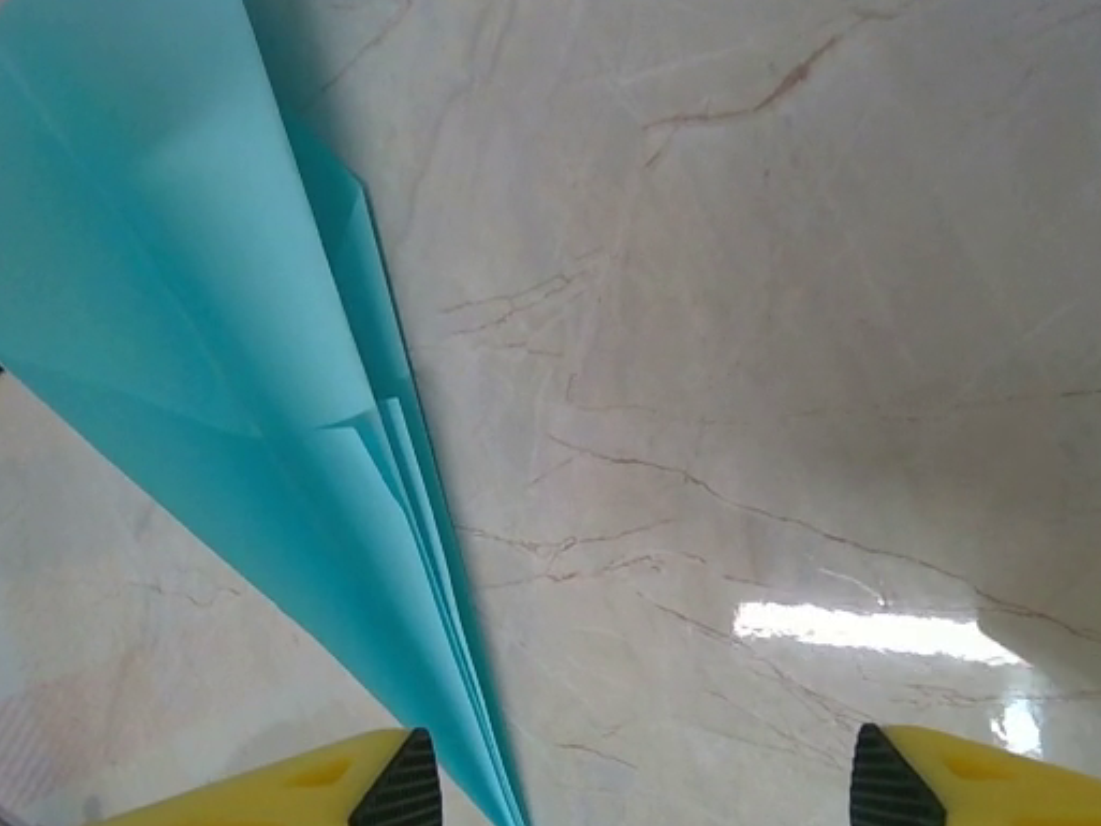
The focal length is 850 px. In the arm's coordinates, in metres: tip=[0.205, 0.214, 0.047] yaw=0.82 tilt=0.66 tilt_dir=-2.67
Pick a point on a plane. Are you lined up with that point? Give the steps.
Plane: at (192, 344)
Where the gripper would land if lowered vertically: (800, 635)
Error right in the image ≈ -0.128 m
Error up in the image ≈ 0.038 m
Image right, in the arm's axes = (cos(yaw), sin(yaw)) = (cos(0.82), sin(0.82)) = (0.682, 0.731)
Image up, in the arm's axes = (-sin(yaw), cos(yaw)) = (-0.731, 0.682)
Move = error right · image right + error up · image up = -0.128 · (0.682, 0.731) + 0.038 · (-0.731, 0.682) = (-0.115, -0.068) m
Target = tip + move = (0.205, 0.214) + (-0.115, -0.068) = (0.090, 0.146) m
Distance to move = √((-0.115)² + (-0.068)²) = 0.134 m
Lined up (within 0.02 m)? 0.134 ≥ 0.02, so no
